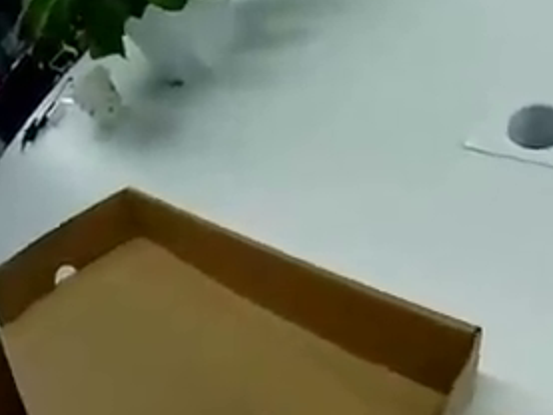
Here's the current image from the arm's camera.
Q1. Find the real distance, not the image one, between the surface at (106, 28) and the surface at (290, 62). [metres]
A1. Looks like 0.206 metres.

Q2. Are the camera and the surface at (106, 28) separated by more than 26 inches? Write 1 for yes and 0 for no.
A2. 0

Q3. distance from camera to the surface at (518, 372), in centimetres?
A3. Approximately 15.5 centimetres.

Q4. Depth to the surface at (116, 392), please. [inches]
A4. About 8.6 inches from the camera.

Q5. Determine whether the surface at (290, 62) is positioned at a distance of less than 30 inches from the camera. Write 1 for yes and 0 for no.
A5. 1

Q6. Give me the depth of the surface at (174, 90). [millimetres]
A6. Maybe 569 millimetres.

